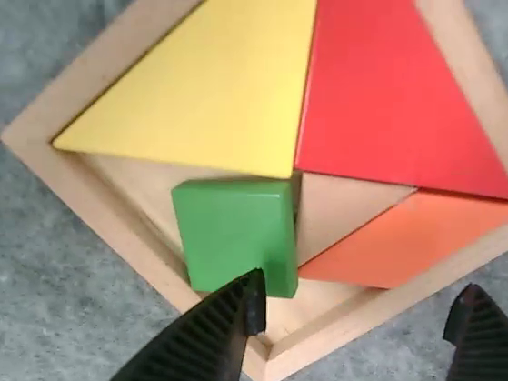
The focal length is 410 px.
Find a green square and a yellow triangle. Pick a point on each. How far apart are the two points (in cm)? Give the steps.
Green square: at (238, 232), depth ≈ 12.8 cm
Yellow triangle: at (210, 91), depth ≈ 11.7 cm
Gap in the image plane ≈ 4.1 cm
Depth gap = 12.8 - 11.7 = 1.1 cm
Straight-line distance = sqrt(gap in the image plane^2 + depth gap^2) = sqrt(4.1^2 + 1.1^2) = 4.2 cm
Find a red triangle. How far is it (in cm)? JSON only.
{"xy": [391, 91], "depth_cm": 11.7}
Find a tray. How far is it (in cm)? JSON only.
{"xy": [409, 287], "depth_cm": 14.1}
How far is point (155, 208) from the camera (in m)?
0.14
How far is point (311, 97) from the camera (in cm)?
11.7
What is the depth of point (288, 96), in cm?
11.6
